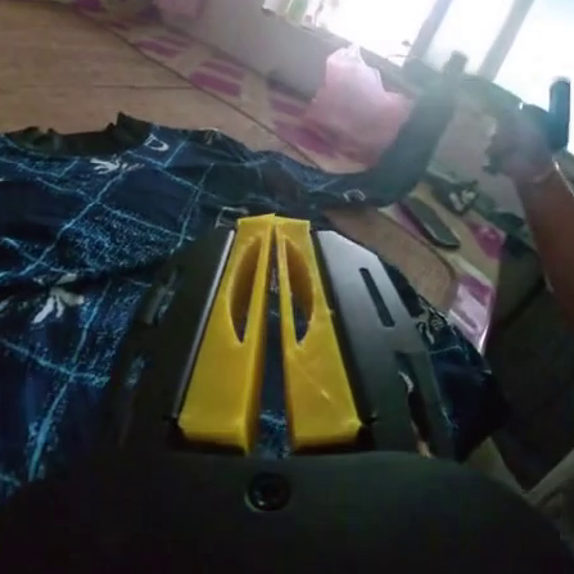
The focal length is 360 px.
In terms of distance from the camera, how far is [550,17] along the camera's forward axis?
101.8 cm

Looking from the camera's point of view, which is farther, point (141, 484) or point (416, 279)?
point (416, 279)

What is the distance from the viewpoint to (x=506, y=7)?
1.098 meters

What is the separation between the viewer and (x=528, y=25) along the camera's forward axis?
108.4 cm

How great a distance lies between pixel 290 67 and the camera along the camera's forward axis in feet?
5.223

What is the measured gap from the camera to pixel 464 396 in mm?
392

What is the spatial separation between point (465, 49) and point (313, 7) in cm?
89.1

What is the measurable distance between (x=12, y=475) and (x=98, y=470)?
0.563 ft

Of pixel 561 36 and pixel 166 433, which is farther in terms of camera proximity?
pixel 561 36

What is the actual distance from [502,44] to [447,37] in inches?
10.16

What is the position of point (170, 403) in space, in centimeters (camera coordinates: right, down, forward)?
(-2.3, 2.4, 7.0)

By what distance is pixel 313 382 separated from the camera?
7.7cm

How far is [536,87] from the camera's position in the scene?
117.0cm

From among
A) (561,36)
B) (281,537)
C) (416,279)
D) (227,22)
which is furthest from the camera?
(227,22)

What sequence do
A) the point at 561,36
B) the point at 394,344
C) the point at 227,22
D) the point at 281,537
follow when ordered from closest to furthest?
the point at 281,537 → the point at 394,344 → the point at 561,36 → the point at 227,22

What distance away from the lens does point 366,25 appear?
1.498 m

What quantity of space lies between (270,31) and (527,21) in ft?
4.210

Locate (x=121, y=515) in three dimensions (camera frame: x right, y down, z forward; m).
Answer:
(-0.025, 0.036, 0.048)

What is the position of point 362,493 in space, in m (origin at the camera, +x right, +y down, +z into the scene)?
(0.012, 0.033, 0.053)

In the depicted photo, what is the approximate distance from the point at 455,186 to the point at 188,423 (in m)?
1.212

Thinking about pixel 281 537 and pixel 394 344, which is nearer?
pixel 281 537

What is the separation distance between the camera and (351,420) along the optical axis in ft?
0.229

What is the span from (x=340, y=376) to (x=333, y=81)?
1191 millimetres
